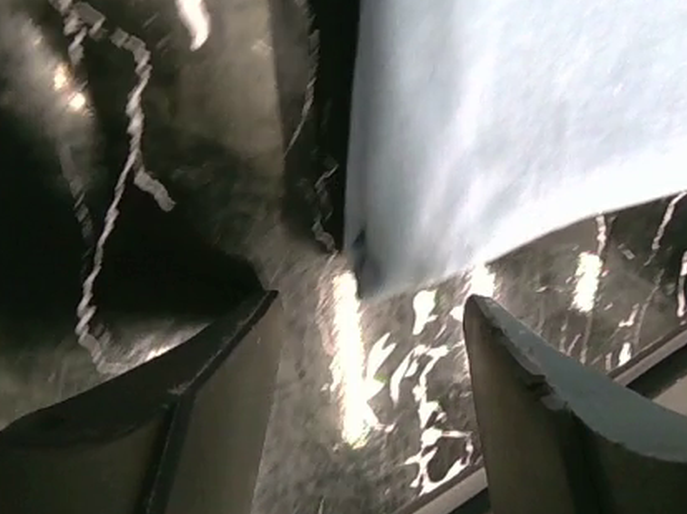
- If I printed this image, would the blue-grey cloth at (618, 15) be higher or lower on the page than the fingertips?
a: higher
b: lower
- a
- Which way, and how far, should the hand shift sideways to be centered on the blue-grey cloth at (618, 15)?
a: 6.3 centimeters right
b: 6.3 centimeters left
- a
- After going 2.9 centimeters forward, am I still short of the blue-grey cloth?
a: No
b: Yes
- b
